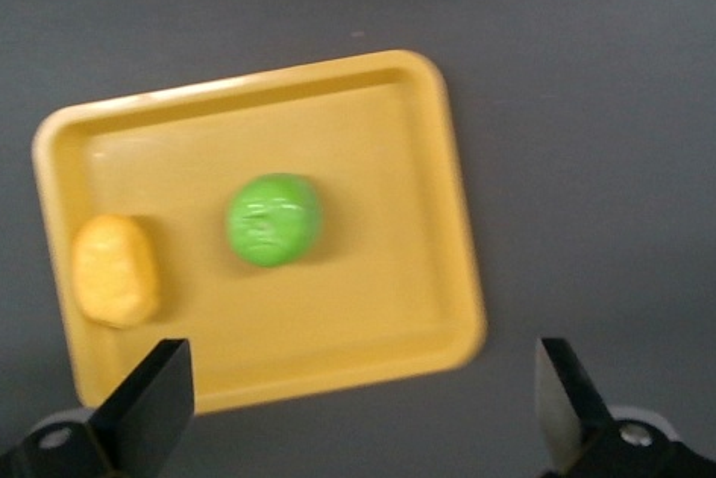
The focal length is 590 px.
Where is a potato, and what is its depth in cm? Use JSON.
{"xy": [116, 269], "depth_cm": 45.3}
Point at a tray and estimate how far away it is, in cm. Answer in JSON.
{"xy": [405, 242], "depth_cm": 50.3}
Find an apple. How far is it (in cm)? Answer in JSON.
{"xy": [276, 220], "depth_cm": 43.5}
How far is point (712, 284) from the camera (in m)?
0.511
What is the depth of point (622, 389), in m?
0.510
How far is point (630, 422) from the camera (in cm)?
10.8
